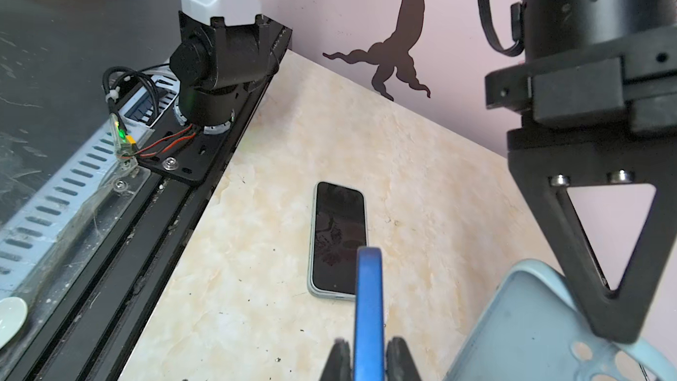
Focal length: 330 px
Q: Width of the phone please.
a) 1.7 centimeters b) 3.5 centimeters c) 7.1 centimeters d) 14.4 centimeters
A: c
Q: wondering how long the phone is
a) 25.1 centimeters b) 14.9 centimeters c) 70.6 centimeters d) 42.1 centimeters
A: b
